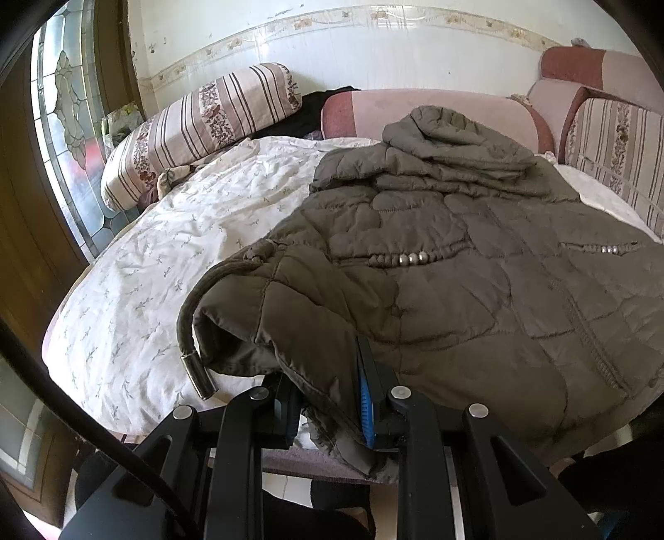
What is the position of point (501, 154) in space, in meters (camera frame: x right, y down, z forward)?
(0.263, -0.192, 0.298)

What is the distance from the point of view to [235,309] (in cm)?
9.0

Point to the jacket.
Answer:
[477, 291]

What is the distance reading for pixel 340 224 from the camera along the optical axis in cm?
25.9

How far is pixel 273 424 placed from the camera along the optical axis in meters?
0.068

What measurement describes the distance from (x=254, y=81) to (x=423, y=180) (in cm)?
65.6

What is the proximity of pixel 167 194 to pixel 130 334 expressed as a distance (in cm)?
57.6

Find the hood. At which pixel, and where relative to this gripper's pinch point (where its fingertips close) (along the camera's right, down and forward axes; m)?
[452, 133], offset (0.202, -0.275, 0.210)

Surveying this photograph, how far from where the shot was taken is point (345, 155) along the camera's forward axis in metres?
0.387

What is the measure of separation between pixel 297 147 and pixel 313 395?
29.16 inches

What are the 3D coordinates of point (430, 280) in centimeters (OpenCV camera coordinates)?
(8.0, 0.1, 19.6)

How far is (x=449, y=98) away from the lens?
1.947ft

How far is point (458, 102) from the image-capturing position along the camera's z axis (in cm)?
58.6

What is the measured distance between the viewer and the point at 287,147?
2.261 ft

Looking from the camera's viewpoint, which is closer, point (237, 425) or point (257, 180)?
point (237, 425)

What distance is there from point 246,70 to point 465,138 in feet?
2.616

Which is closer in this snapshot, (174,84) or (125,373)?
(125,373)

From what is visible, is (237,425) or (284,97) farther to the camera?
(284,97)

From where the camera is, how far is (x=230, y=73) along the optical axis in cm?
67.8
